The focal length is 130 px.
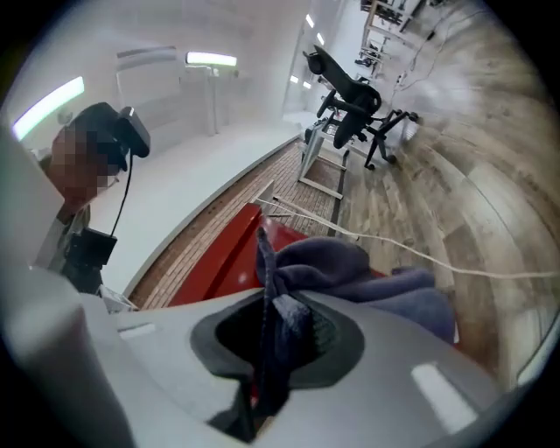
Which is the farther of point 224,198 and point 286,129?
point 286,129

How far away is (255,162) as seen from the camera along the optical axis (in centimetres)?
193.9

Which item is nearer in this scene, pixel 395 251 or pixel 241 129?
pixel 395 251

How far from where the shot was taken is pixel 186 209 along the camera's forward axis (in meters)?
1.187

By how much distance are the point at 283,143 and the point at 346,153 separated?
1.755 metres

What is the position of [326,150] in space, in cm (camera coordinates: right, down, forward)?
(120.1, -191.4, 308.6)

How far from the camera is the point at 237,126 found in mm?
2824

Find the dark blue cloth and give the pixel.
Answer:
[350,267]

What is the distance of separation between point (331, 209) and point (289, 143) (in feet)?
6.953

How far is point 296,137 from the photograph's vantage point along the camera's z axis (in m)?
3.091

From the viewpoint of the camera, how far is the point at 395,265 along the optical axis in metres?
0.455

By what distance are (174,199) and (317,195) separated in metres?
1.840

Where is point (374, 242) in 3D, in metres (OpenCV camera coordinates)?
(0.558, 0.110, 0.683)

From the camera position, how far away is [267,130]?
9.413 feet

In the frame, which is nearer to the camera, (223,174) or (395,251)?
(395,251)

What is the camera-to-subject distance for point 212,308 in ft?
0.211

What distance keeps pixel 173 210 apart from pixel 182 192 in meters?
0.286

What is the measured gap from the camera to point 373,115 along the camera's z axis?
0.795m
